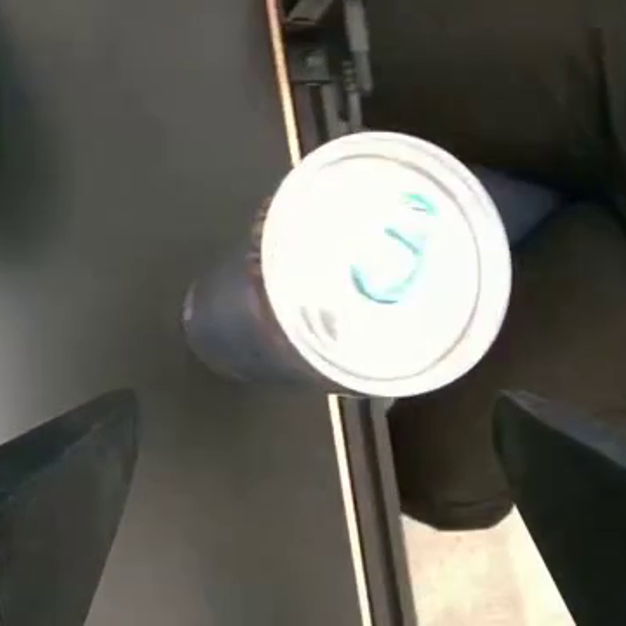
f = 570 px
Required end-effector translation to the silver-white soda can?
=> Should be 0.2in to the right, 0.9in up and 0.1in back.
